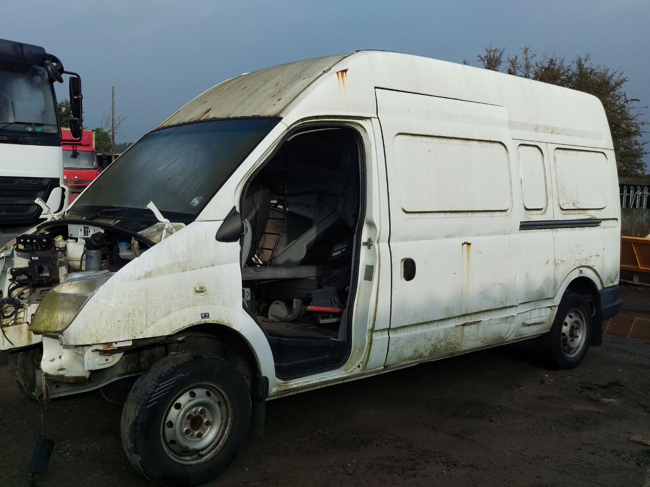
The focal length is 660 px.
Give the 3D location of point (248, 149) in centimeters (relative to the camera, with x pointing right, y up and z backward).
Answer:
(-47, 57, -398)

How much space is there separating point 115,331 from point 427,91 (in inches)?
115

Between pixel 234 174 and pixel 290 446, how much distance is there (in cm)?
182

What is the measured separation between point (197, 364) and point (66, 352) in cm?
68

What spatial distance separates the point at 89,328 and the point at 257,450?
1.51 metres

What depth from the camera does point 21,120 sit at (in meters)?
7.22

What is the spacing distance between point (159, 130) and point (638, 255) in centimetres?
928

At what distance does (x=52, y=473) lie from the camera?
12.4ft

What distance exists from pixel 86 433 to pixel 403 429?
219 centimetres

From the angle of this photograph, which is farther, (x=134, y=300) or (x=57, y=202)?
(x=57, y=202)

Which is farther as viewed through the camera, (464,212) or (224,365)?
(464,212)

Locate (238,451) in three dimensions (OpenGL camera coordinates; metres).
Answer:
(-0.52, -1.24, -3.91)

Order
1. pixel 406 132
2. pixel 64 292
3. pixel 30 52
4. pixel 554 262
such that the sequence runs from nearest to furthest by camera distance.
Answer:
pixel 64 292
pixel 406 132
pixel 554 262
pixel 30 52

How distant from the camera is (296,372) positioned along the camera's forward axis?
420 centimetres

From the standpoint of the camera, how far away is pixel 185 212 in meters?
3.80

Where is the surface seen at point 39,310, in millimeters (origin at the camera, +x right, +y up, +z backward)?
(-1494, -350, -3378)

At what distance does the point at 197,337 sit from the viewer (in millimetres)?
3858

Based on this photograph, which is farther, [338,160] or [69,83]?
[69,83]

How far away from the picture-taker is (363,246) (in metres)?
4.47

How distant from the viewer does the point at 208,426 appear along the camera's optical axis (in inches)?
145

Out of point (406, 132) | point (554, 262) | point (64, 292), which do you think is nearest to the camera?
point (64, 292)

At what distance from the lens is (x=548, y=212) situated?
584 centimetres

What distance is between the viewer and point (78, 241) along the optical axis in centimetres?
406
